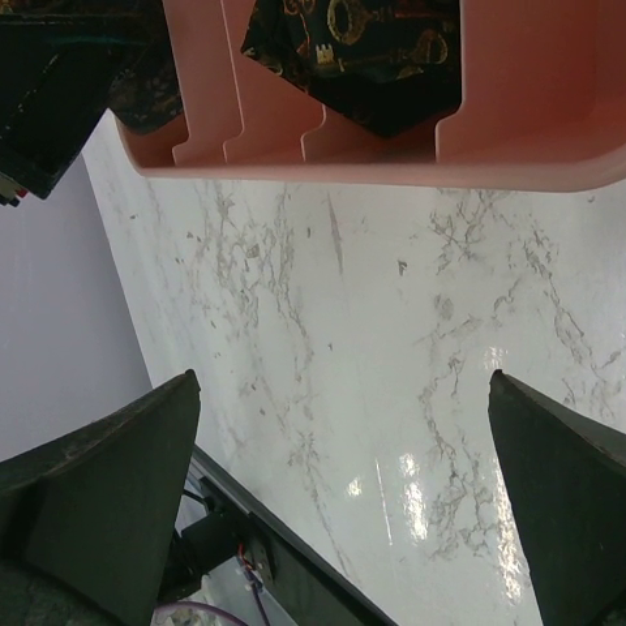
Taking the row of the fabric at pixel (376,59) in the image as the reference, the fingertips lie below it.
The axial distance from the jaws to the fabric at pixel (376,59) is 36 mm.
